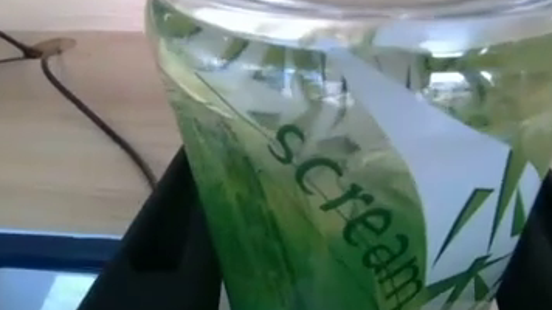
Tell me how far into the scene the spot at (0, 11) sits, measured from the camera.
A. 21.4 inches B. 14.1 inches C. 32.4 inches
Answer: A.
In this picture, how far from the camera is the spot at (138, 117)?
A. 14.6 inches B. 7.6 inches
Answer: A.
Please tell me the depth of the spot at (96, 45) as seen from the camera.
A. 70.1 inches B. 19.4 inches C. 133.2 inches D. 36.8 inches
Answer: B.
